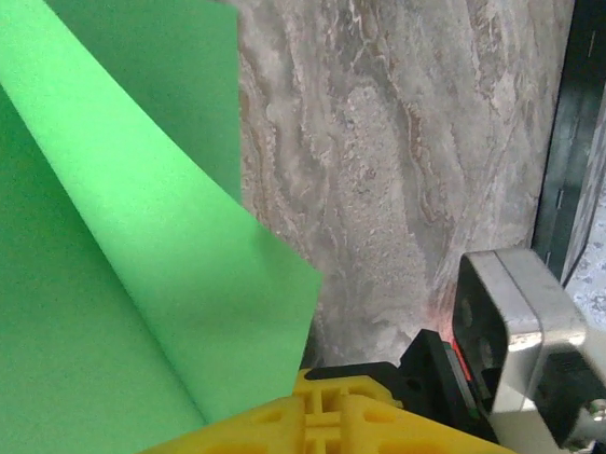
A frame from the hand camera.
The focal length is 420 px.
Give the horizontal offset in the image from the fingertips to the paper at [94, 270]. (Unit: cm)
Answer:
It's 5.9 cm left.
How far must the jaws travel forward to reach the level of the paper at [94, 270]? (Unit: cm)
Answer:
Close to 2.7 cm.
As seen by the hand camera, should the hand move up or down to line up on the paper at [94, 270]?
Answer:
In the picture, up.
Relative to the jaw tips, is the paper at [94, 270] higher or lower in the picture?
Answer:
In the picture, the paper at [94, 270] appears higher than the jaw tips.
